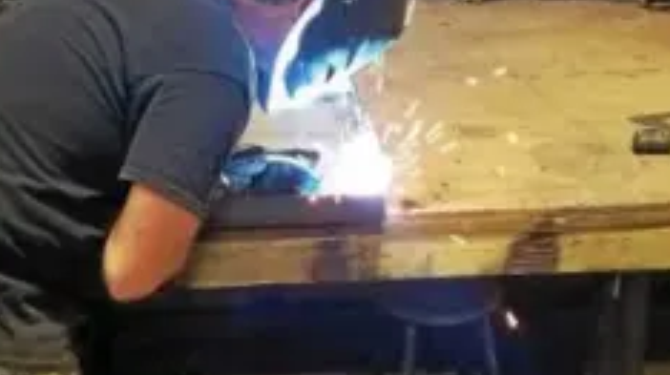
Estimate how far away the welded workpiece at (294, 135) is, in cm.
172.7
